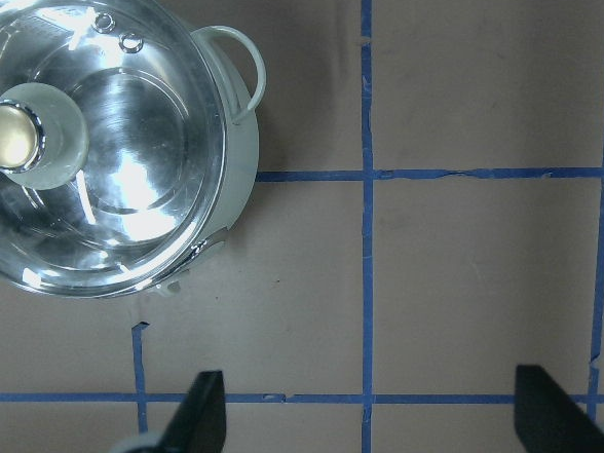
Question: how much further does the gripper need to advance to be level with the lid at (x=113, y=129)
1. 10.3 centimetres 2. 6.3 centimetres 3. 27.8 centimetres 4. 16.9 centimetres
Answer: 3

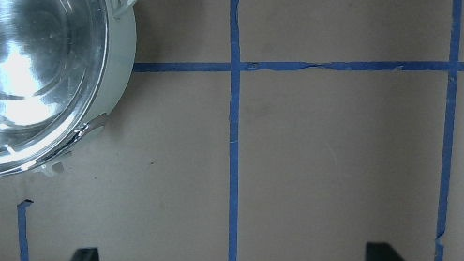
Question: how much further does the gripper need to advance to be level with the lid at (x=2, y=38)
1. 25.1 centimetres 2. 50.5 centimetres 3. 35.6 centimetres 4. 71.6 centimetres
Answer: 1

